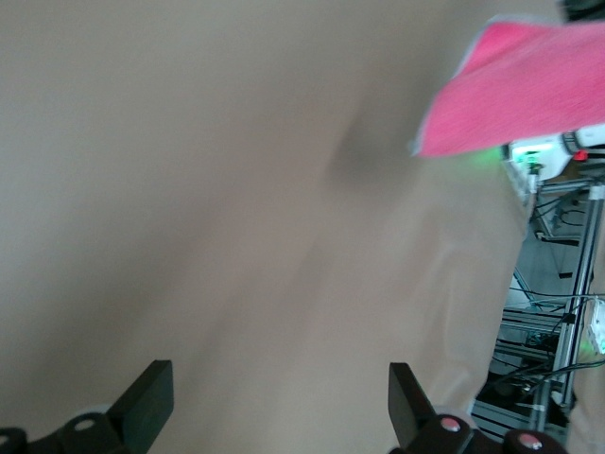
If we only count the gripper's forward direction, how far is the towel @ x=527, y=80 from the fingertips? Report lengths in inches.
Looks like 7.3in.

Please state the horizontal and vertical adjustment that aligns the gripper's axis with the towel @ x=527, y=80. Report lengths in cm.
It's 21.4cm to the right and 18.5cm up in the gripper's frame.

